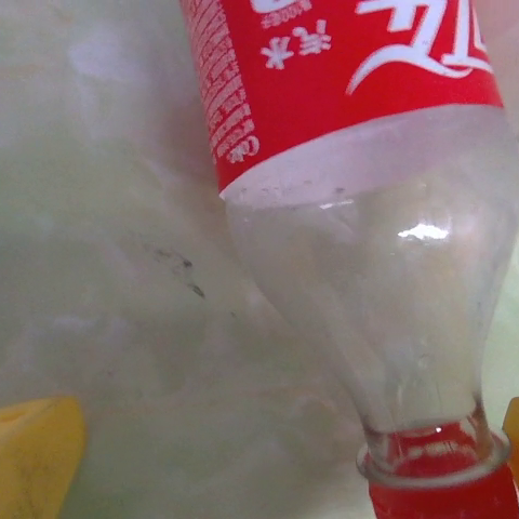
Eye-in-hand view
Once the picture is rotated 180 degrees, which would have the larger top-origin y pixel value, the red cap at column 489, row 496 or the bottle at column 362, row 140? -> the bottle
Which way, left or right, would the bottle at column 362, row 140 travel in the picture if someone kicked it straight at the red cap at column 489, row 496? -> right
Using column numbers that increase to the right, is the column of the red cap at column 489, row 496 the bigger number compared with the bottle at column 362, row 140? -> yes
